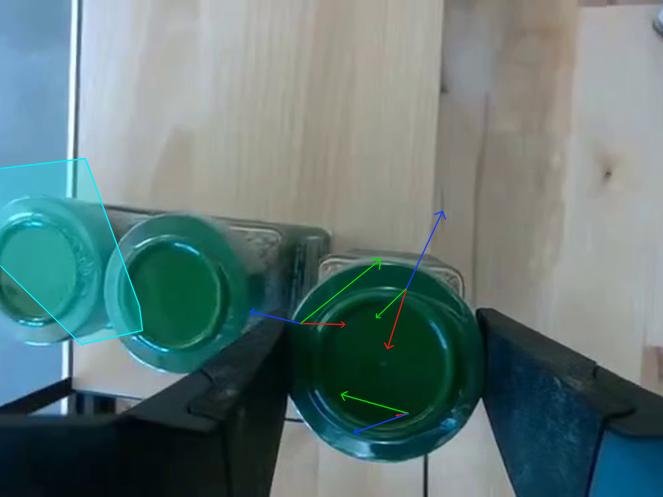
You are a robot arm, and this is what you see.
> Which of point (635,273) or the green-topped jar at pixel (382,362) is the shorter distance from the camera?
the green-topped jar at pixel (382,362)
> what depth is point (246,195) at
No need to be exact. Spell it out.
two hundred twenty-nine millimetres
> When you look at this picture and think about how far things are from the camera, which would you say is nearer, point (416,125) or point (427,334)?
point (427,334)
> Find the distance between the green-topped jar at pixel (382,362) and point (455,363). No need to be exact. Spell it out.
fifteen millimetres
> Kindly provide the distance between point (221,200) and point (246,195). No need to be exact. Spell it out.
fourteen millimetres
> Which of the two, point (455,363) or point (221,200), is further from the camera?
point (221,200)
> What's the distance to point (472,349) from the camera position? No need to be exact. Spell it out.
ninety-one millimetres
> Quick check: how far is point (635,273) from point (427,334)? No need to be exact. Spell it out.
two hundred millimetres
